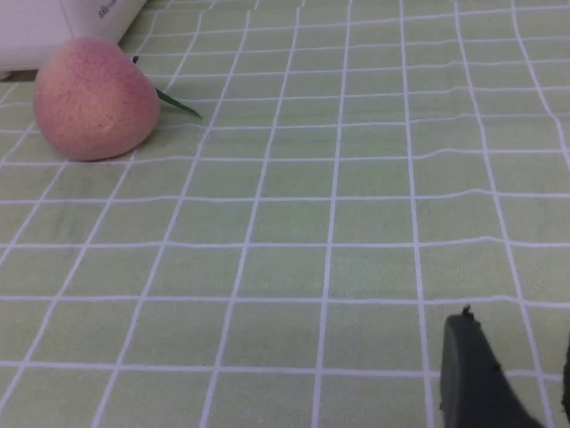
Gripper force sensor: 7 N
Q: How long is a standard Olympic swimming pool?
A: 50 metres
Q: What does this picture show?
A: A pink, peach-like fruit with a green leaf sits beside a partly visible white object on a green checked cloth, with a dark gripper at the lower right.
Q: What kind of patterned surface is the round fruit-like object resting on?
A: A green checked cloth
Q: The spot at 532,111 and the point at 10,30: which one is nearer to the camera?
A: The spot at 532,111.
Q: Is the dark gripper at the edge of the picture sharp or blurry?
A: Somewhat blurry
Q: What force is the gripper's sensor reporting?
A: The gripper's force sensor reports 7 N.
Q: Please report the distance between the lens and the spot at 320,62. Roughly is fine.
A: 453 mm.
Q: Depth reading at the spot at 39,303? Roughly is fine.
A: 297 mm.
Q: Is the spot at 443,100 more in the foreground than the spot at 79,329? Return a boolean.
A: False
